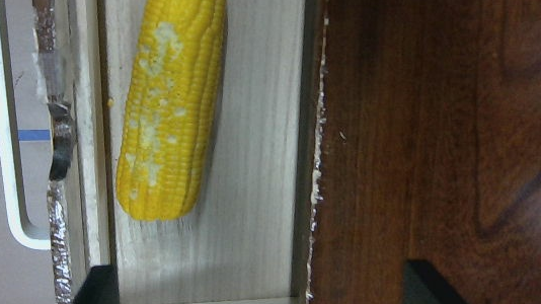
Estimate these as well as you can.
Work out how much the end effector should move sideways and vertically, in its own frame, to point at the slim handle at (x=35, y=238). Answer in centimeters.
It's 12.3 cm left and 3.7 cm down in the gripper's frame.
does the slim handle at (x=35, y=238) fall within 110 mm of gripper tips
no
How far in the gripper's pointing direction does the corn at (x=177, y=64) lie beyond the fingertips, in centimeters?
Around 9.9 cm to go.
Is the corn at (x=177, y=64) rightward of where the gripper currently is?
no
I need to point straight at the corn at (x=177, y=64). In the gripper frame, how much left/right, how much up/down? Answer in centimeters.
The alignment correction needed for the corn at (x=177, y=64) in the gripper's own frame is 3.6 cm left and 6.8 cm up.
